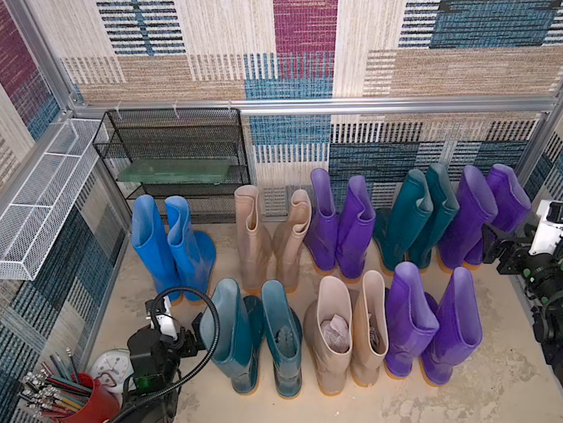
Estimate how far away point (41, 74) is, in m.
0.863
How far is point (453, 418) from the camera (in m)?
0.846
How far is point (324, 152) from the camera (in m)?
1.095
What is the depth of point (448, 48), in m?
0.870
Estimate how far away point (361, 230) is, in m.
0.892
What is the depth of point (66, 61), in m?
0.878
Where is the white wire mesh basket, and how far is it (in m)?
(21, 237), 0.730 m
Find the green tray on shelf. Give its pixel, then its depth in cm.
(142, 171), 99.7 cm
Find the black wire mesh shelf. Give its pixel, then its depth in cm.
(200, 156), 109.6 cm
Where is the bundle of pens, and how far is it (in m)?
(50, 390), 0.695 m
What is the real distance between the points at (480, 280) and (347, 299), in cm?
52.8
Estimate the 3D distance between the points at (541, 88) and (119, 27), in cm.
98.7
